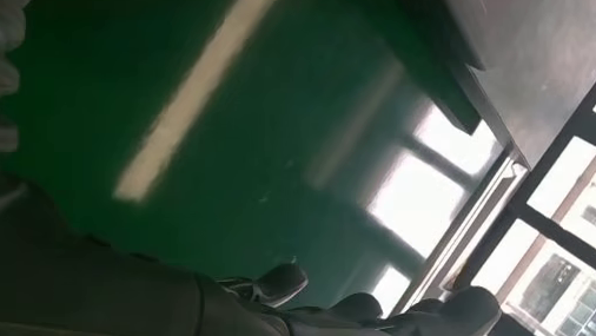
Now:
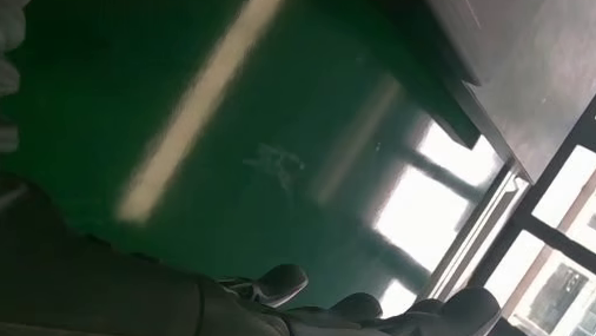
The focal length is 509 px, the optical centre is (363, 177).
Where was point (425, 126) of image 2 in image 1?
[426, 111]
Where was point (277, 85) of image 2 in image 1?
[278, 68]
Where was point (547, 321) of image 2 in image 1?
[538, 310]
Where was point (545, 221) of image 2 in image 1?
[540, 210]
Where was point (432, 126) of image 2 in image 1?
[433, 111]
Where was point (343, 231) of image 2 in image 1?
[338, 218]
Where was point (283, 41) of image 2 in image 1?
[285, 24]
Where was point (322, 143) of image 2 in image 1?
[321, 127]
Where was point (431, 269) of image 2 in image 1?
[425, 255]
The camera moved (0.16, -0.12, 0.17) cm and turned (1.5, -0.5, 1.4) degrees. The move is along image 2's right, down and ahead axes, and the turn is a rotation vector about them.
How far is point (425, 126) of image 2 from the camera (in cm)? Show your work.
Match in image 1: (426, 111)
Lens distortion: small
With the camera's turn undone = (426, 111) rotated by (-1.5, 0.5, -1.4) degrees = (429, 123)
Shift in x = 429 - 425 = 4 px, too small to triangulate
Depth ≈ 43.7 cm
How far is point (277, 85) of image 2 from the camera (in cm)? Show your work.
Match in image 1: (278, 68)
Lens distortion: small
With the camera's turn undone = (278, 68) rotated by (-1.5, 0.5, -1.4) degrees = (281, 84)
Shift in x = 281 - 277 = 4 px, too small to triangulate
Depth ≈ 29.7 cm
